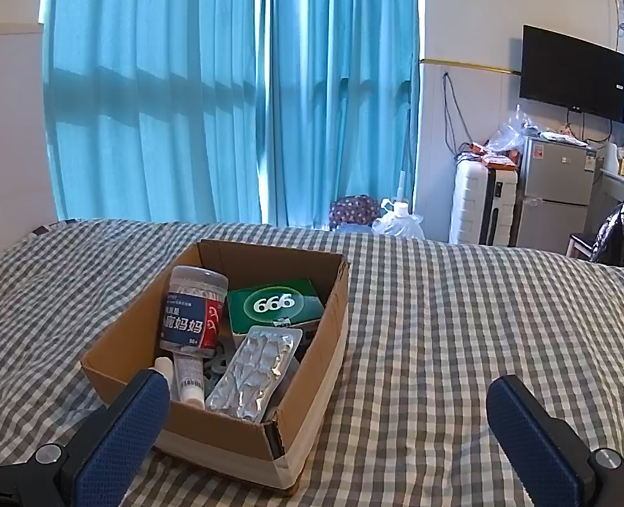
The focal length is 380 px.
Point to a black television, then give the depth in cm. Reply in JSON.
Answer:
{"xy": [575, 72], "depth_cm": 159.0}

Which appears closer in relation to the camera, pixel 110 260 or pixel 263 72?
pixel 110 260

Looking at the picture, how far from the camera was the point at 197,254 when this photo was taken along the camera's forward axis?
1.447 ft

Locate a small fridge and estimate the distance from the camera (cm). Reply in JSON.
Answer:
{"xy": [556, 192], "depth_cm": 160.3}

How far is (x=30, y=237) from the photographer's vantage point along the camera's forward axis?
664mm

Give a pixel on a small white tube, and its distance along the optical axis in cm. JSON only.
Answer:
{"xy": [191, 381], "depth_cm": 30.5}

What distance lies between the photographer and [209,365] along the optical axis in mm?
352

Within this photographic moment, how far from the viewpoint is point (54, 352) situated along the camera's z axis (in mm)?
383

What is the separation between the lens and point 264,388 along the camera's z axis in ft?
0.887

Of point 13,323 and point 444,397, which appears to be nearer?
point 444,397

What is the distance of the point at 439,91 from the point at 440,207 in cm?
68.8

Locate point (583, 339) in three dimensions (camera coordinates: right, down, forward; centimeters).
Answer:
(33.1, 10.4, 37.4)

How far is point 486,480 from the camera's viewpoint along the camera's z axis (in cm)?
25.5

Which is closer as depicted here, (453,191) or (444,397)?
(444,397)

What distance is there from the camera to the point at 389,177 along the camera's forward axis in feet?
7.539

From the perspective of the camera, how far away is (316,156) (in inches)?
90.97

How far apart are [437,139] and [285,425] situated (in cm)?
209.4

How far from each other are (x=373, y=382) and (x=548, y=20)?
2.283 m

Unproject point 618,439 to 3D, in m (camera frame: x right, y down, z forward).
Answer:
(0.295, 0.179, 0.247)

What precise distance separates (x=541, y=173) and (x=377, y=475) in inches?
70.11
